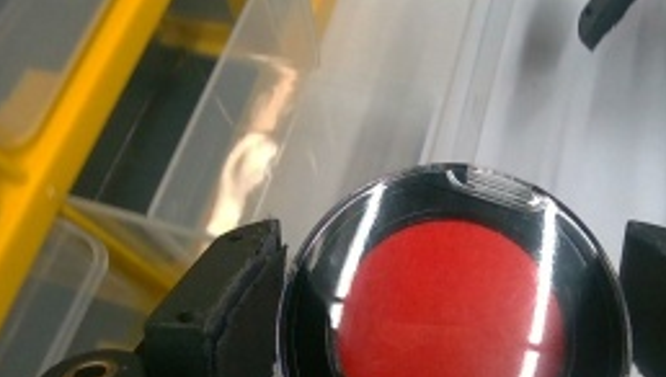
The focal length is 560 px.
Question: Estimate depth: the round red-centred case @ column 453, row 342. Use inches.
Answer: Around 3.2in.

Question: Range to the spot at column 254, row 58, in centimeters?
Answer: Around 20.5cm.

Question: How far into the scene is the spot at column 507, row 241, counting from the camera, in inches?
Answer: Around 3.4in.

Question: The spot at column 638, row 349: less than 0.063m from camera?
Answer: Nope.

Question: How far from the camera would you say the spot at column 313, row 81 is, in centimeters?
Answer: Around 29.7cm.

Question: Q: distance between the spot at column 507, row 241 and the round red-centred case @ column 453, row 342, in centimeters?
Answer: Around 1.8cm.

